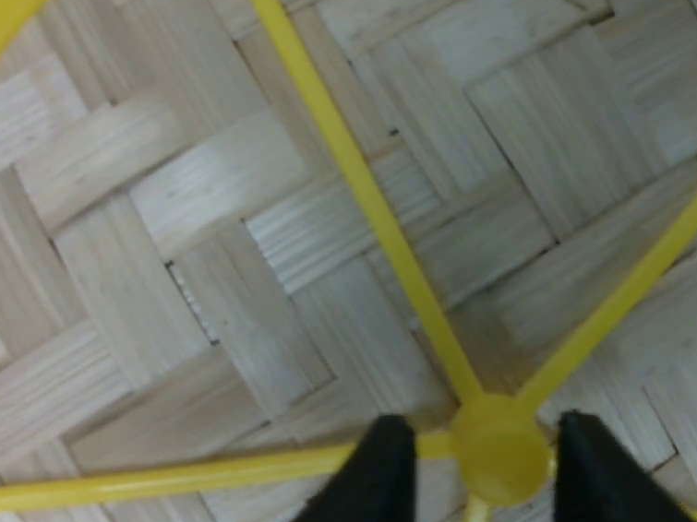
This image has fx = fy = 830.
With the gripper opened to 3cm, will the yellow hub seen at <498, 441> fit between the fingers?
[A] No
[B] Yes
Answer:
[B] Yes
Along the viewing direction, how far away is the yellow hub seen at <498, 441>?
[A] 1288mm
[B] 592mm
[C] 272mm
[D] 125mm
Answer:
[D] 125mm
